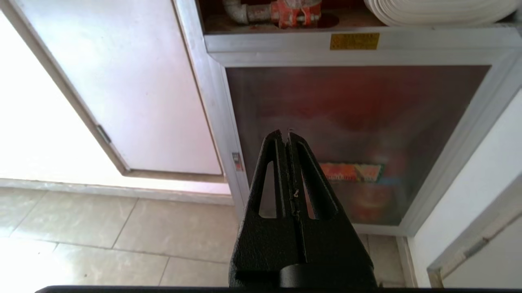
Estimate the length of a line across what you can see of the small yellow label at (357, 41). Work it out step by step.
Real size ≈ 9.1 cm
Opposite edges: (330, 41), (378, 41)
Apparent size = 378 - 330 = 48 px
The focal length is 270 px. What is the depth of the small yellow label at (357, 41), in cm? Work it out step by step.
Distance from the camera = focal length · real size / apparent size = 270 · 9.1 / 48 = 51.2 cm
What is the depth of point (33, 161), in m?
1.358
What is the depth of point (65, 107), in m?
1.043
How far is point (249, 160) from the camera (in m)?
0.831
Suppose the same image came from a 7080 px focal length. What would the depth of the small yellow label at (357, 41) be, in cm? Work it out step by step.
Distance from the camera = focal length · real size / apparent size = 7080 · 9.1 / 48 = 1342.2 cm
